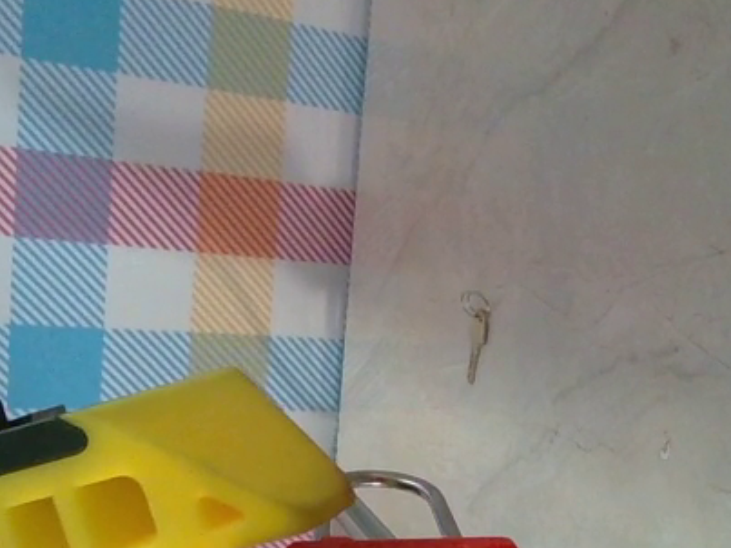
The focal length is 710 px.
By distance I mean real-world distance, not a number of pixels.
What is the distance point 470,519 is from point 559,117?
0.273 meters

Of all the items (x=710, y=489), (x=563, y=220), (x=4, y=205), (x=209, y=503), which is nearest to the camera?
(x=209, y=503)

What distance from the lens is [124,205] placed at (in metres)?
0.768

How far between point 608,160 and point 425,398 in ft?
0.879

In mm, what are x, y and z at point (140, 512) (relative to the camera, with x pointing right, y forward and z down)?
(-32, 103, 35)

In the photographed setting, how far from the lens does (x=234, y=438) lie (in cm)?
10.5

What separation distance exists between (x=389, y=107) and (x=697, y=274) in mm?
458

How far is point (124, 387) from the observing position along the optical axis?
77.1 centimetres

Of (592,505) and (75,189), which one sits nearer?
(592,505)

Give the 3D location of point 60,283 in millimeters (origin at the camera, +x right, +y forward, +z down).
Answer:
(-308, 751, 12)

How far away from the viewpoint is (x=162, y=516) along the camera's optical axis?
9.9 cm

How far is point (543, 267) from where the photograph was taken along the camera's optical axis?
421 mm

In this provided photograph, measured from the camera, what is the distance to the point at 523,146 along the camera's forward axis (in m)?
0.455

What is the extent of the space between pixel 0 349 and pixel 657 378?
0.649 metres

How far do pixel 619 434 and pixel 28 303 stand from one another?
61.5cm

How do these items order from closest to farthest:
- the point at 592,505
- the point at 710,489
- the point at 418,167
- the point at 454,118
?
the point at 710,489
the point at 592,505
the point at 454,118
the point at 418,167

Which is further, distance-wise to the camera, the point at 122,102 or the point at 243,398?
the point at 122,102

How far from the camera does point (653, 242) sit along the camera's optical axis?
1.085ft

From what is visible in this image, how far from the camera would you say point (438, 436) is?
54.4cm

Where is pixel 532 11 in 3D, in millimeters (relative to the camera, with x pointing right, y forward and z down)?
(107, 460, -166)

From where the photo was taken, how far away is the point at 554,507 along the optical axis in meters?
0.388

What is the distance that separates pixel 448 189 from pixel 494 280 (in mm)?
109

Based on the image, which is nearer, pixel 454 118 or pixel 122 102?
pixel 454 118
